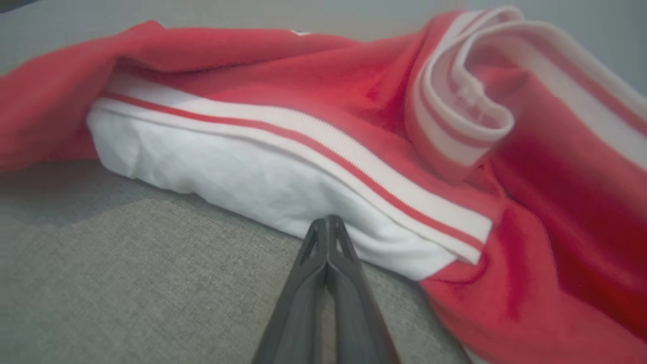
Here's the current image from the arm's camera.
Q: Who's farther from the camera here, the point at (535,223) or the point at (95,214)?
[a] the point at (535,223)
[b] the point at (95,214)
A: b
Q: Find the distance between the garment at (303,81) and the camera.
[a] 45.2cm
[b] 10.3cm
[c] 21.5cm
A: b
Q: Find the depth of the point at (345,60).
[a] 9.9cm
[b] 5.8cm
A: a
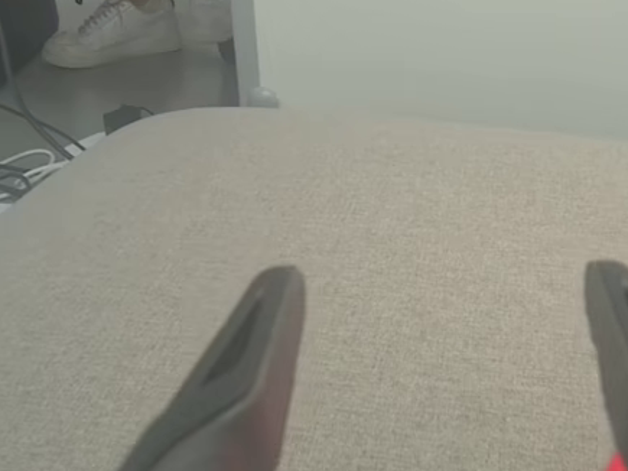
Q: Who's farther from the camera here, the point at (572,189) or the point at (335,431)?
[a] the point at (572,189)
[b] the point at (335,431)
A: a
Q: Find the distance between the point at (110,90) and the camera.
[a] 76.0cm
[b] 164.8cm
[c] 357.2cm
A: b
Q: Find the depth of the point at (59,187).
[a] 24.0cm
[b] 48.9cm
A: b
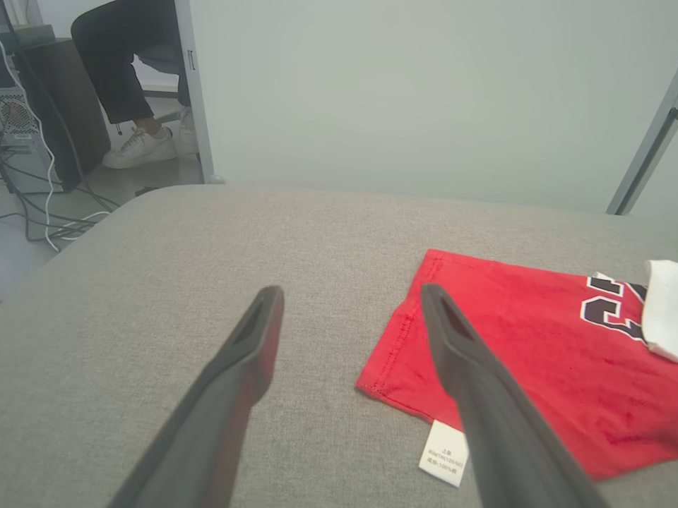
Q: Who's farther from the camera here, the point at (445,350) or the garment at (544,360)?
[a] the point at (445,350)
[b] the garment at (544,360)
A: b
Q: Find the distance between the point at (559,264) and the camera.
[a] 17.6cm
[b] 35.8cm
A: b
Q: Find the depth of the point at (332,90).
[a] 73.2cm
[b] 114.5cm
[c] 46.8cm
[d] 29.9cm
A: a
